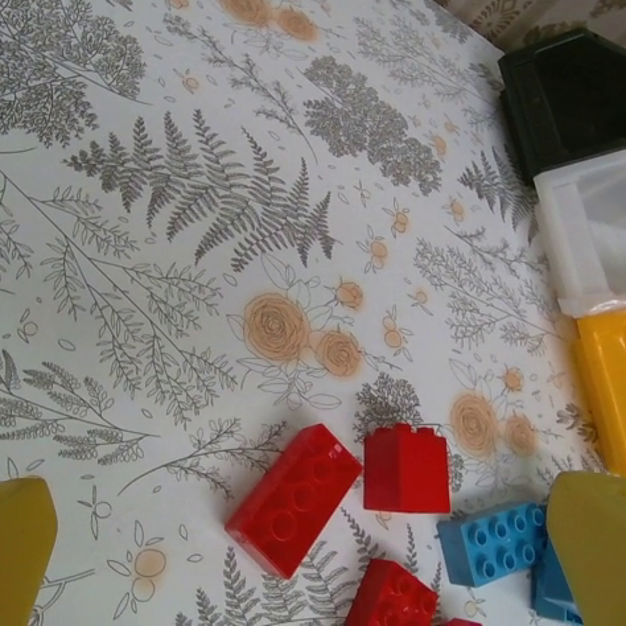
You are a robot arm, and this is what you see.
Prompt: If the picture stays fixed, which way must the frame move to put the blue lego seen at 494,543 in the centre, right or left?
Response: right

Prompt: Rotating the image by a full turn, which half holds the blue lego seen at 494,543, left or right?
Response: right

